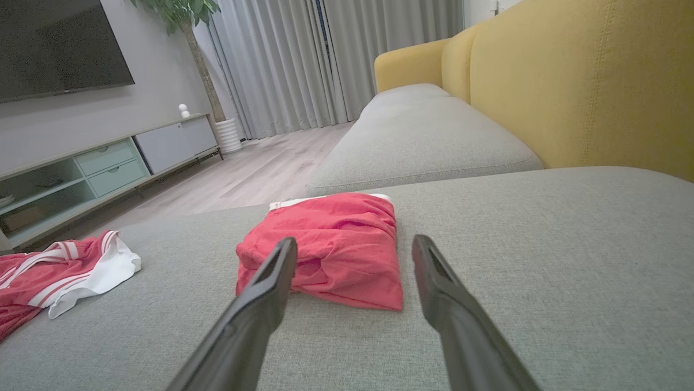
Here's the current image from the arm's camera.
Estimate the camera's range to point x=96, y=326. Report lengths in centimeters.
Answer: 28.4
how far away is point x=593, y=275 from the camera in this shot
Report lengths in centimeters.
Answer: 21.6
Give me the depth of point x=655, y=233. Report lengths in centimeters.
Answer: 24.8
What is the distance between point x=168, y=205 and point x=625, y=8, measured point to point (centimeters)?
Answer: 235.8
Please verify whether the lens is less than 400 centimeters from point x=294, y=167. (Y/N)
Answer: Y
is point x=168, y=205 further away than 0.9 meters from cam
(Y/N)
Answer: Y
